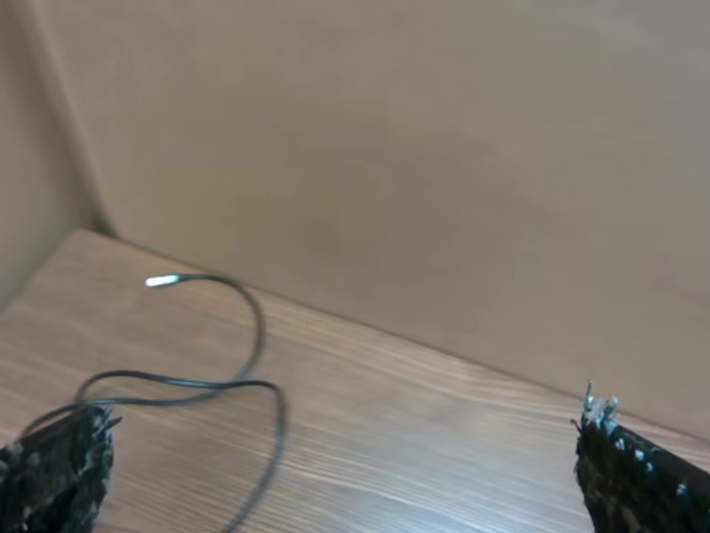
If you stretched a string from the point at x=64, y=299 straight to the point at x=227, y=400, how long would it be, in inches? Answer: 8.6
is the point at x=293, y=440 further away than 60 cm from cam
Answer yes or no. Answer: no
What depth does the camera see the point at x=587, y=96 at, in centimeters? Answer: 28.7
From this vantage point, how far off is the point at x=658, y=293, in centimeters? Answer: 38.5
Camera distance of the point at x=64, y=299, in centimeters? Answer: 52.4
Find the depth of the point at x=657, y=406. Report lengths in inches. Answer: 19.7
